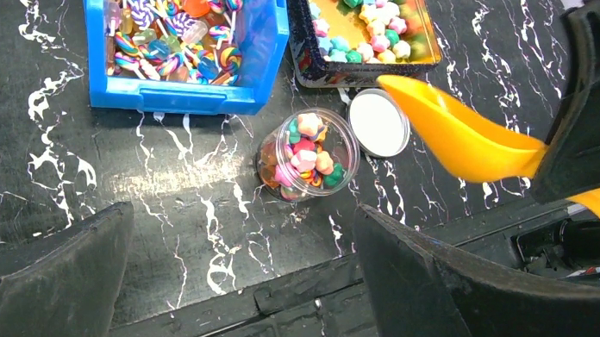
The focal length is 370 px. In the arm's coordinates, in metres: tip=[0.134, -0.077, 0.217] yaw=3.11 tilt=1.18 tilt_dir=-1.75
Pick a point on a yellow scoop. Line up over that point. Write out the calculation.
Yellow scoop: pixel (484, 152)
Going straight down, the gripper lands at: (167, 246)
Offset right in the picture ≈ 0.179 m
Offset up in the picture ≈ 0.054 m
Picture right, in the arm's axes = (cos(yaw), sin(yaw)) = (cos(3.11), sin(3.11)) = (-1.000, 0.032)
Picture up, in the arm's axes = (-sin(yaw), cos(yaw)) = (-0.032, -1.000)
Move = offset right · picture right + offset up · picture up = 0.179 · (-1.000, 0.032) + 0.054 · (-0.032, -1.000) = (-0.181, -0.048) m
Target = tip + move = (0.134, -0.077) + (-0.181, -0.048) = (-0.047, -0.125) m
Distance to move = √((-0.181)² + (-0.048)²) = 0.187 m
Lined up before the move (within 0.02 m)? 0.187 ≥ 0.02, so no
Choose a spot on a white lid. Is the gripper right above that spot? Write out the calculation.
White lid: pixel (377, 118)
Going straight down, the gripper lands at: (167, 246)
Offset right in the picture ≈ 0.241 m
Offset up in the picture ≈ 0.157 m
Picture right, in the arm's axes = (cos(yaw), sin(yaw)) = (cos(3.11), sin(3.11)) = (-1.000, 0.032)
Picture up, in the arm's axes = (-sin(yaw), cos(yaw)) = (-0.032, -1.000)
Move = offset right · picture right + offset up · picture up = 0.241 · (-1.000, 0.032) + 0.157 · (-0.032, -1.000) = (-0.246, -0.149) m
Target = tip + move = (0.134, -0.077) + (-0.246, -0.149) = (-0.112, -0.226) m
Distance to move = √((-0.246)² + (-0.149)²) = 0.288 m
Lined up (within 0.02 m)? 0.288 ≥ 0.02, so no
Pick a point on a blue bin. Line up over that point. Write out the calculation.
Blue bin: pixel (263, 31)
Going straight down, the gripper lands at: (167, 246)
Offset right in the picture ≈ 0.058 m
Offset up in the picture ≈ 0.178 m
Picture right, in the arm's axes = (cos(yaw), sin(yaw)) = (cos(3.11), sin(3.11)) = (-1.000, 0.032)
Picture up, in the arm's axes = (-sin(yaw), cos(yaw)) = (-0.032, -1.000)
Move = offset right · picture right + offset up · picture up = 0.058 · (-1.000, 0.032) + 0.178 · (-0.032, -1.000) = (-0.064, -0.176) m
Target = tip + move = (0.134, -0.077) + (-0.064, -0.176) = (0.070, -0.253) m
Distance to move = √((-0.064)² + (-0.176)²) = 0.187 m
Lined up before the move (within 0.02 m)? 0.187 ≥ 0.02, so no
